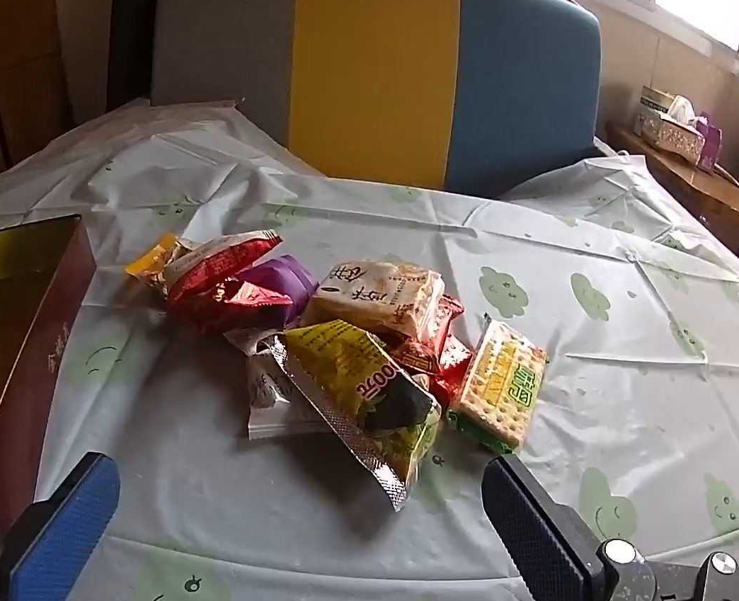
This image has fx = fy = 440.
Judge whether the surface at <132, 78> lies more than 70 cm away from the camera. Yes
